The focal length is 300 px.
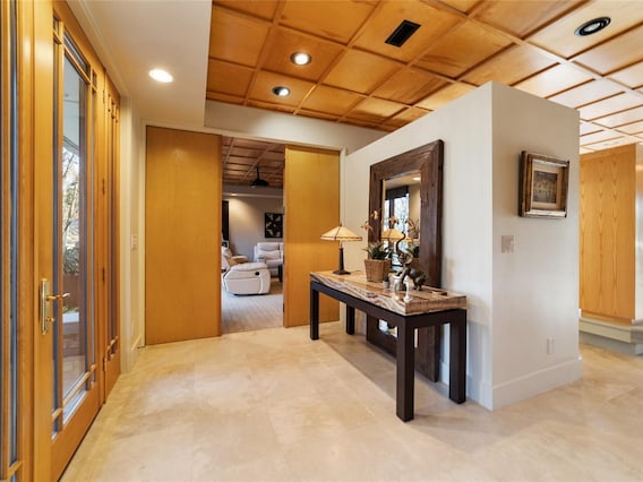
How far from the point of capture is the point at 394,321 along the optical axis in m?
2.06

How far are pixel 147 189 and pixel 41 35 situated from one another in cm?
219

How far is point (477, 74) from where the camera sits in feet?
9.35

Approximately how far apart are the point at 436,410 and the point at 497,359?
1.87 ft

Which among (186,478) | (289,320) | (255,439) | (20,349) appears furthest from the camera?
(289,320)

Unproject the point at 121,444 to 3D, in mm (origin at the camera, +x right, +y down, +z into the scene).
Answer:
(-1153, 1173, 1707)

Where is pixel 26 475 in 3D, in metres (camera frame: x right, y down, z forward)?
(-1.15, 0.92, 1.16)

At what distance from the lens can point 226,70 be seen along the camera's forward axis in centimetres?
283

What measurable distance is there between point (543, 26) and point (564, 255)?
1.75 metres

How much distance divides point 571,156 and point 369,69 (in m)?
1.88

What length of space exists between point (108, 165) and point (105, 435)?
1.82 m

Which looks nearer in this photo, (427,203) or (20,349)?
(20,349)

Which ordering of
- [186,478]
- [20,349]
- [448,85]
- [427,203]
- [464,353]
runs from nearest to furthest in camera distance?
1. [20,349]
2. [186,478]
3. [464,353]
4. [427,203]
5. [448,85]

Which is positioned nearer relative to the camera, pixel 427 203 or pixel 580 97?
pixel 427 203

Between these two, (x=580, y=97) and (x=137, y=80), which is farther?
(x=580, y=97)

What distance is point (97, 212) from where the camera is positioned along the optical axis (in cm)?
203

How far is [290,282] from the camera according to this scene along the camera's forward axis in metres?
4.00

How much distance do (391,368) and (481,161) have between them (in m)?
1.91

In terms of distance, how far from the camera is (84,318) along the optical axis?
1877 mm

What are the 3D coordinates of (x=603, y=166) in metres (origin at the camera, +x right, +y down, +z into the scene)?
(3.22, -0.84, 3.40)

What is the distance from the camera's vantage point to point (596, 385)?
93.9 inches

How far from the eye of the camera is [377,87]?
10.4 feet

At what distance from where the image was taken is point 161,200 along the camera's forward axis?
11.0 ft
